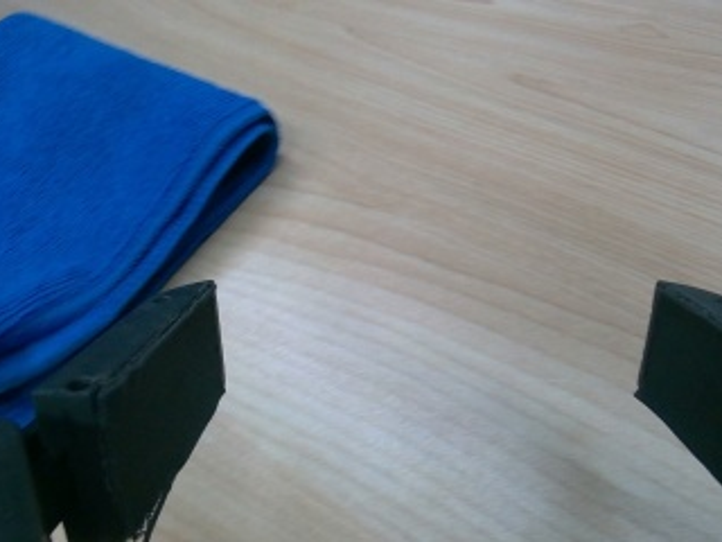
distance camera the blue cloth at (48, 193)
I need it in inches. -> 7.1 in or so.
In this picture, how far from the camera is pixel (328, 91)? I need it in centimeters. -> 22.1 cm, roughly.
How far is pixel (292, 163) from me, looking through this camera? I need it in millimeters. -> About 198 mm.
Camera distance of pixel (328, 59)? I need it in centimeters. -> I'd say 23.4 cm.
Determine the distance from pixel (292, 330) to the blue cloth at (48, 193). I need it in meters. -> Close to 0.104 m.
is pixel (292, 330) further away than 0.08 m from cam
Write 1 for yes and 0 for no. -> 1
